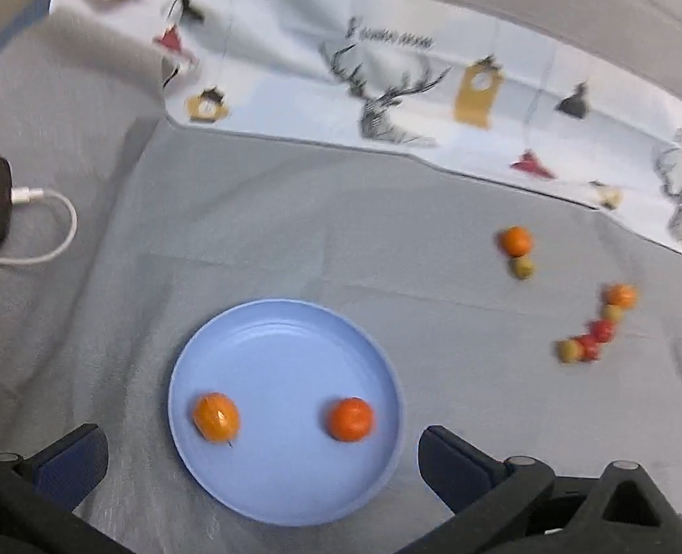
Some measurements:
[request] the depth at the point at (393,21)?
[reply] The z-distance from the camera to the point at (393,21) is 579 millimeters.
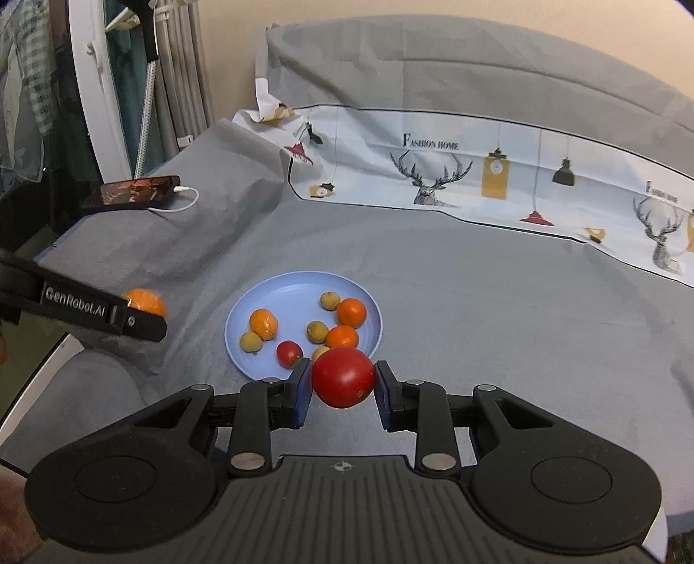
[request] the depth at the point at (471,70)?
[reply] The z-distance from the camera to the point at (471,70) is 529 millimeters.
